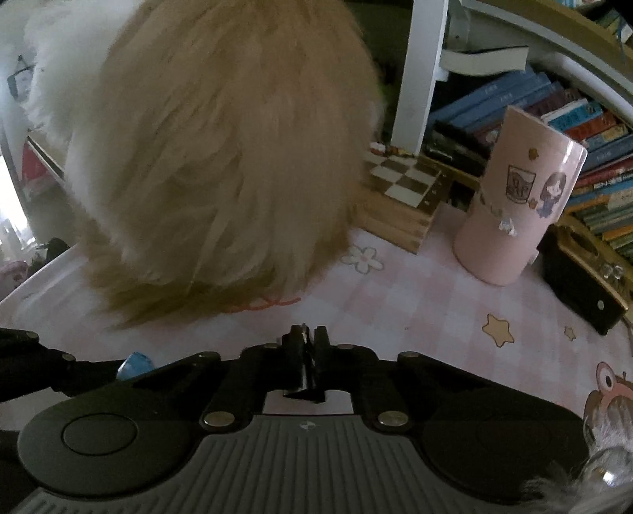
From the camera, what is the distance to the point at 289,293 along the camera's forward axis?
0.732ft

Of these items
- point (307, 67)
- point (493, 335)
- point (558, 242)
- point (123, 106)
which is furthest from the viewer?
point (558, 242)

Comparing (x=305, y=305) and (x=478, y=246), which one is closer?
(x=305, y=305)

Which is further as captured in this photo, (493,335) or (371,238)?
(371,238)

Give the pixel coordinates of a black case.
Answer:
[578, 285]

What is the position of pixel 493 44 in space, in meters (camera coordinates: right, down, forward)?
(0.363, -0.422, 0.363)

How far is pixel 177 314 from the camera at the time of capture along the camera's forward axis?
200 millimetres

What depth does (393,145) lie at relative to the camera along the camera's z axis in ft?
1.216

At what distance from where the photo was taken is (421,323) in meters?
0.216

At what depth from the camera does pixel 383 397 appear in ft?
0.214

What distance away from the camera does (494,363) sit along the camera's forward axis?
18.9cm

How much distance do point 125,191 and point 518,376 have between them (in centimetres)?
30.6

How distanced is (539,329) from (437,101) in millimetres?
353

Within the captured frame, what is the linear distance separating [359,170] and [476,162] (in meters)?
0.244

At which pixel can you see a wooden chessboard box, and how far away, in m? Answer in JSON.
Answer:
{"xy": [404, 198], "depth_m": 0.264}

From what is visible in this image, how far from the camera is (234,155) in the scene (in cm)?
14.5

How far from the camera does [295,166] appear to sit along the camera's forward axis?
16.7cm

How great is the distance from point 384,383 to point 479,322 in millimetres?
195

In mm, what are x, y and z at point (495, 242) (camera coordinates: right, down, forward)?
(174, -19, 231)
